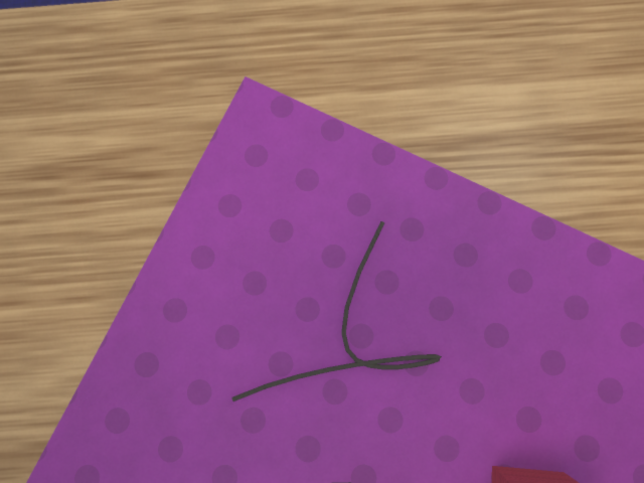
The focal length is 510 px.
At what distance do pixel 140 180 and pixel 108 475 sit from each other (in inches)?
8.82

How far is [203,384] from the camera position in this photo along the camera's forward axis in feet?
1.247

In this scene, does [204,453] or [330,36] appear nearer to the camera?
[204,453]

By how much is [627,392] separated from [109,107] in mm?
460

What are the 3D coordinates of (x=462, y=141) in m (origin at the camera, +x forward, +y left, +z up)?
(0.405, -0.112, 0.080)

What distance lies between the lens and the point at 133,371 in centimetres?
38.2

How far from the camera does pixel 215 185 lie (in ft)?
1.316

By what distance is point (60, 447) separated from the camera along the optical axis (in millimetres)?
376

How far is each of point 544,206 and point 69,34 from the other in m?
0.414

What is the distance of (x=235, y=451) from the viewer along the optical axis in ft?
1.224

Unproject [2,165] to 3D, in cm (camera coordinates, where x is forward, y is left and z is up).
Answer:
(41.0, 25.9, 6.2)

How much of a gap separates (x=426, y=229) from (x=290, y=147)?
12.6 centimetres

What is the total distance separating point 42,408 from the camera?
382 millimetres

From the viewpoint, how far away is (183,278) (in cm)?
39.2

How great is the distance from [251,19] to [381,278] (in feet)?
0.791

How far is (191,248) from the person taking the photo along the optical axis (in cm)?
39.5

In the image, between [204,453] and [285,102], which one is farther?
[285,102]

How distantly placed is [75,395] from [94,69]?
0.262 metres

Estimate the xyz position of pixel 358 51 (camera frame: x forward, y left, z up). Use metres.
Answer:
(0.417, -0.030, 0.157)

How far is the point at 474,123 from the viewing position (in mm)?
407
